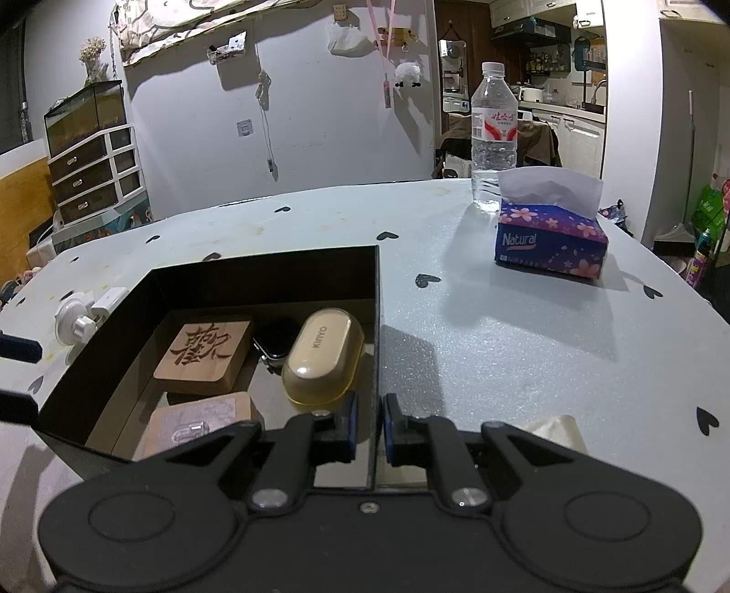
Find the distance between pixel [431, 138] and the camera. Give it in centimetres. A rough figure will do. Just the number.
107
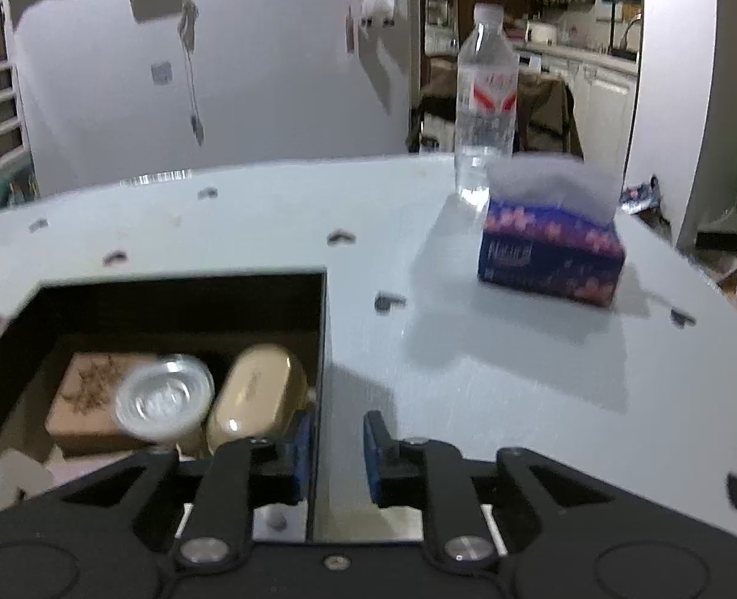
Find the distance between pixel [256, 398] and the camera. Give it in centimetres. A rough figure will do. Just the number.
20
